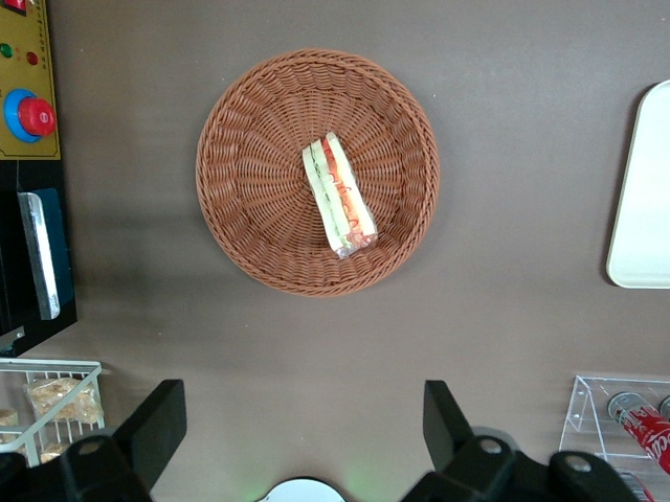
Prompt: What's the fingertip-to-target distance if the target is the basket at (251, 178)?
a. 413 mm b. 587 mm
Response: a.

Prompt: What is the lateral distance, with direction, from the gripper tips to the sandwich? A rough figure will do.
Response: Right: 14 mm

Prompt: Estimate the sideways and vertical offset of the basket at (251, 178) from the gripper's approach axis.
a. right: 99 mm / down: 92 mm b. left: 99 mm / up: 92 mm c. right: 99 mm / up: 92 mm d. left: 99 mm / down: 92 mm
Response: b.

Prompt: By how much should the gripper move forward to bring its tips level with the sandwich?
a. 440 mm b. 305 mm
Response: b.

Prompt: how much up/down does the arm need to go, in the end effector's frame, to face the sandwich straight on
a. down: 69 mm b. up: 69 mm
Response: b.

